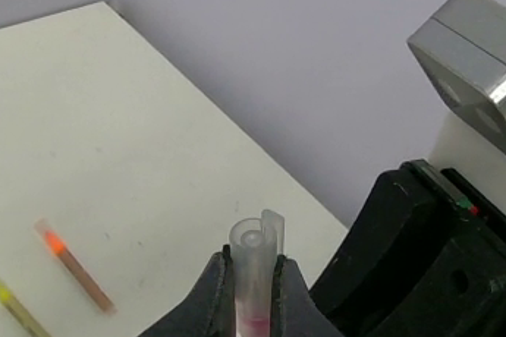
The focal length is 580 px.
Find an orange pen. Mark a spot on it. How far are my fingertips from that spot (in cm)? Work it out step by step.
Where the fingertips would meet: pixel (261, 269), depth: about 14.9 cm
Orange pen: pixel (49, 235), depth: about 57.8 cm
Forward = object depth - fingertip depth = 57.8 - 14.9 = 42.9 cm
Right of the fingertips: about -23.1 cm
Down from the fingertips: about 1.6 cm
Straight-line distance = sqrt(forward^2 + right^2 + down^2) = sqrt(42.9^2 + (-23.1)^2 + 1.6^2) = 48.8 cm
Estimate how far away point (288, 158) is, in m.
0.87
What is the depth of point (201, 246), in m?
0.67
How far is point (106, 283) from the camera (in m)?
0.58
